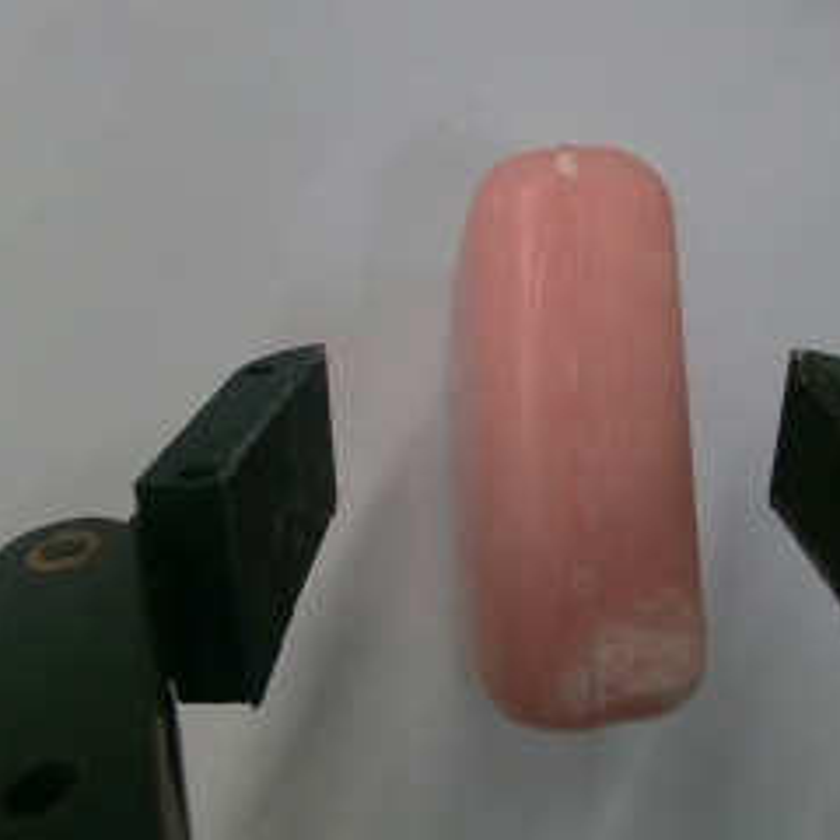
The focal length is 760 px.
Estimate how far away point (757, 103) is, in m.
0.172
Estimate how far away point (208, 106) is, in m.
0.154
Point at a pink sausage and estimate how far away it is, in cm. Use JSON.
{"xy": [572, 376], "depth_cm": 9.9}
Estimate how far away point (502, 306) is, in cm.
10.3
